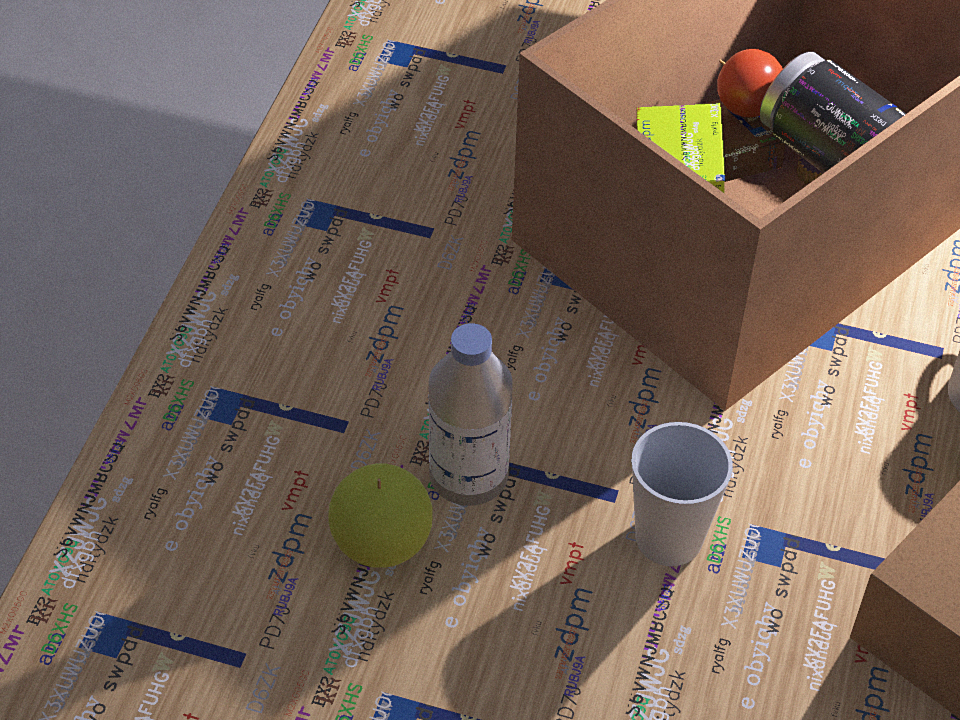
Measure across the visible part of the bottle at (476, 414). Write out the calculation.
Actual size ≈ 6.2 cm
Edges: (429, 414), (510, 414)
Size in pixels = 510 - 429 = 81 px
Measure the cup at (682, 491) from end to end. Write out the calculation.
Actual size ≈ 11.5 cm
Edges: (682, 422), (682, 564)
Size in pixels = 564 - 422 = 142 px
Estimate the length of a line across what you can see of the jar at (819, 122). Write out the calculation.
Actual size ≈ 7.9 cm
Edges: (797, 153), (854, 77)
Size in pixels = sqrt((854 - 797)^2 + (153 - 77)^2) = 95 px
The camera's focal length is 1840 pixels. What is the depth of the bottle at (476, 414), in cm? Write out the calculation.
Distance = focal length * actual size / size in pixels = 1840 * 6.2 / 81 = 140.8 cm
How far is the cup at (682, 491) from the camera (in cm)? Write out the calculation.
Distance = focal length * actual size / size in pixels = 1840 * 11.5 / 142 = 149.0 cm
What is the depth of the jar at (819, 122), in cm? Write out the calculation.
Distance = focal length * actual size / size in pixels = 1840 * 7.9 / 95 = 153.0 cm
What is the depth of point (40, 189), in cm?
269.2
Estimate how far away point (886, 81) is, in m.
1.729
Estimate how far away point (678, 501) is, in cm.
135.1
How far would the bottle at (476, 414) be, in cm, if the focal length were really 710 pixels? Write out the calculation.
Distance = focal length * actual size / size in pixels = 710 * 6.2 / 81 = 54.3 cm
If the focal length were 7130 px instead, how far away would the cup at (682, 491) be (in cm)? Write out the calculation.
Distance = focal length * actual size / size in pixels = 7130 * 11.5 / 142 = 577.4 cm
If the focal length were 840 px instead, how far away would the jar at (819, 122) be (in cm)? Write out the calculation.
Distance = focal length * actual size / size in pixels = 840 * 7.9 / 95 = 69.9 cm
